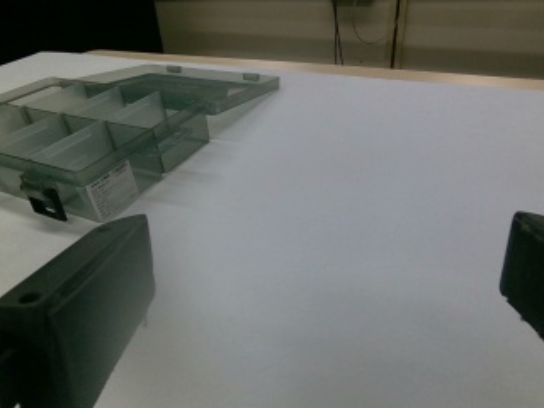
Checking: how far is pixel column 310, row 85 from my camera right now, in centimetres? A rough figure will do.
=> About 43 cm
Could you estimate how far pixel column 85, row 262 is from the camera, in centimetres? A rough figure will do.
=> About 7 cm
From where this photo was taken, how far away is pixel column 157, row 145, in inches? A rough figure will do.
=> About 11 in
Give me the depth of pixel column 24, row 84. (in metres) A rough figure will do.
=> About 0.51 m
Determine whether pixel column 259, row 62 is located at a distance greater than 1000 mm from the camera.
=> Nope
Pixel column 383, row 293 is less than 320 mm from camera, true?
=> Yep
